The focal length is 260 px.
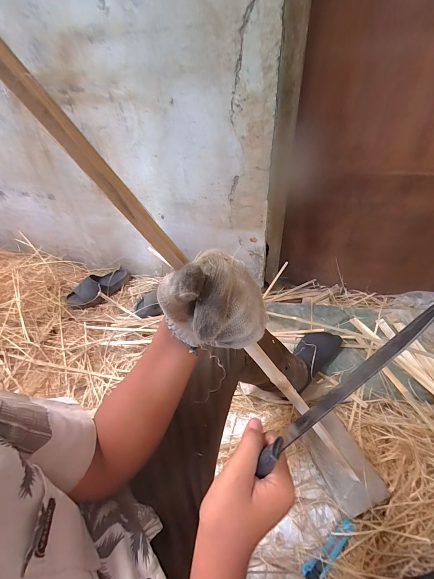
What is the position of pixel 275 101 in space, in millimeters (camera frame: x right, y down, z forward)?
(150, -483, 671)

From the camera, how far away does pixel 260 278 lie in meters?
1.031

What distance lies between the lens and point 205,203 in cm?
89.0

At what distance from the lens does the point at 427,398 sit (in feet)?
2.214

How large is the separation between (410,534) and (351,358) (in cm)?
37.5

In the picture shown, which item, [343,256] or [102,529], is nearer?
[102,529]

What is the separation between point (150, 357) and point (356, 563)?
614 mm

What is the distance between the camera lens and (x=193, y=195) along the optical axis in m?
0.882

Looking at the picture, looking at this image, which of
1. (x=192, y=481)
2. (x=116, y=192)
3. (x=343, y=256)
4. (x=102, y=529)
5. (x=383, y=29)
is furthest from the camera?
(x=343, y=256)

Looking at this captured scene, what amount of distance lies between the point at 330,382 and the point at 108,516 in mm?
634

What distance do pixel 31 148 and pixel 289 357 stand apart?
3.497ft

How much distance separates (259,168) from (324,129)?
0.207 m

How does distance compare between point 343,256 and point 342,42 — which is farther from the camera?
point 343,256

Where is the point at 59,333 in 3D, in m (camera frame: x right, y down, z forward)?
(-0.585, 0.164, 0.955)

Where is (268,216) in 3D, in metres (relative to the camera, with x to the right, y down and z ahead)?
(0.176, -0.244, 0.872)

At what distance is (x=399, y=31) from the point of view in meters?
0.617

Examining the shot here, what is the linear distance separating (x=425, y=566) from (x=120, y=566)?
0.567 m

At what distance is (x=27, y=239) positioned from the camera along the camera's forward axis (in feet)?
3.814

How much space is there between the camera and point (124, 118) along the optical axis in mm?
774

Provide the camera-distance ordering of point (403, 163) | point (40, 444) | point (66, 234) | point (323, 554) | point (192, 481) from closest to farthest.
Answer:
point (40, 444)
point (192, 481)
point (323, 554)
point (403, 163)
point (66, 234)

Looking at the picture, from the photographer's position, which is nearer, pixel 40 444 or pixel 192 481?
pixel 40 444

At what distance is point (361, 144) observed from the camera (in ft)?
2.481

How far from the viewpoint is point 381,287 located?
1.022 meters
